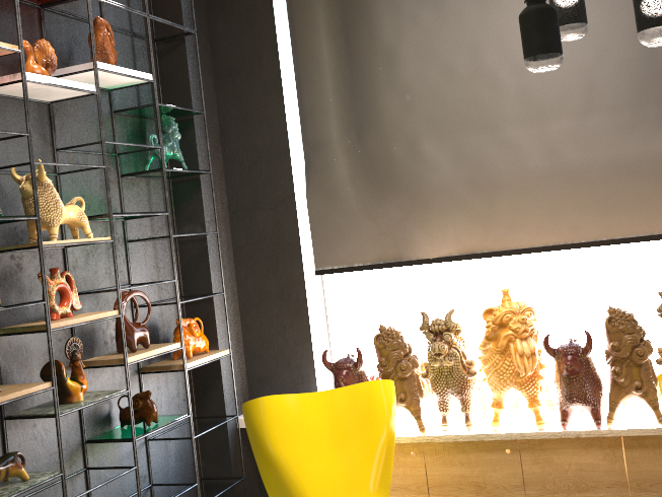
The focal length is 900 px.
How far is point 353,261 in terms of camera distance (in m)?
5.05

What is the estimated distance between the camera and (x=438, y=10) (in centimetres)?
479

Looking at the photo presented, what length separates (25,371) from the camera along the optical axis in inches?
151

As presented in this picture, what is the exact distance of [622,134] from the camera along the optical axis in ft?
14.8

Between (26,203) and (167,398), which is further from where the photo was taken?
(167,398)

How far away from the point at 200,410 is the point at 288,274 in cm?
90

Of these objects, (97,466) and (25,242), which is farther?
(97,466)

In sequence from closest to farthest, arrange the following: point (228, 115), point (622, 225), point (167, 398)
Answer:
point (622, 225) < point (167, 398) < point (228, 115)

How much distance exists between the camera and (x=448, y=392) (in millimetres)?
4295

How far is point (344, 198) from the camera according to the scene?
5.04m

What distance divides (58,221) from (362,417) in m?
1.51

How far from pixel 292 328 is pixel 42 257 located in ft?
6.28

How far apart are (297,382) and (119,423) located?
1151 mm

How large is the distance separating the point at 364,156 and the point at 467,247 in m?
0.77

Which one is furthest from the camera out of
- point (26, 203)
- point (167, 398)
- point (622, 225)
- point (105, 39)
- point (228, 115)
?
point (228, 115)

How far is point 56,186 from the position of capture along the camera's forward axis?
4.13m

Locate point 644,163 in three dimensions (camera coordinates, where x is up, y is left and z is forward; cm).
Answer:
(42, -157, 447)

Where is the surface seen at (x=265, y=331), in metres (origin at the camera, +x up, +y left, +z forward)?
(-0.48, 0.38, 5.27)

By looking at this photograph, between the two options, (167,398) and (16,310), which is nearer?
(16,310)

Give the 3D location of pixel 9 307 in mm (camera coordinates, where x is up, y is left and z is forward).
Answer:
(-220, 1202, 3386)

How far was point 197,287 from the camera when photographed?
5073 millimetres

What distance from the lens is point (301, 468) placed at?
3.68 meters

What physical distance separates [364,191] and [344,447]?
1.71 metres
